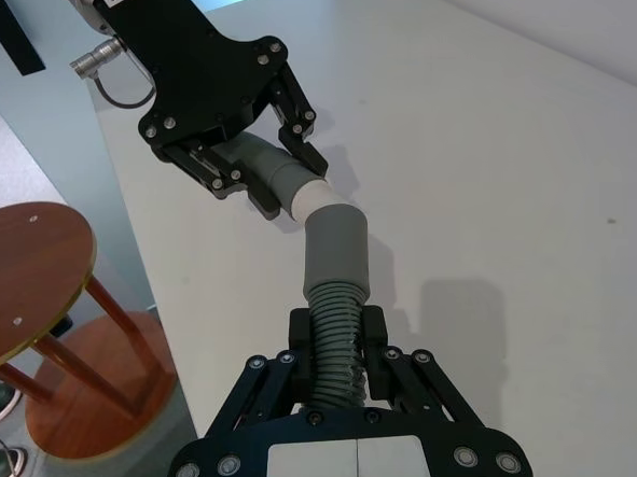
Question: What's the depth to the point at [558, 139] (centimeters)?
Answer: Approximately 37.1 cm.

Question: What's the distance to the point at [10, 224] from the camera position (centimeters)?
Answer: It's roughly 77.2 cm from the lens.

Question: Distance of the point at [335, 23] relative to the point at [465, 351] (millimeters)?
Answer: My estimate is 473 mm.

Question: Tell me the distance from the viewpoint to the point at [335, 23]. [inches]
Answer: Depth: 22.2 in.

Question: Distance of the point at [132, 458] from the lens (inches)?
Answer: It's 36.6 in away.

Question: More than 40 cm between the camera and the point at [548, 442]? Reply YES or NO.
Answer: NO

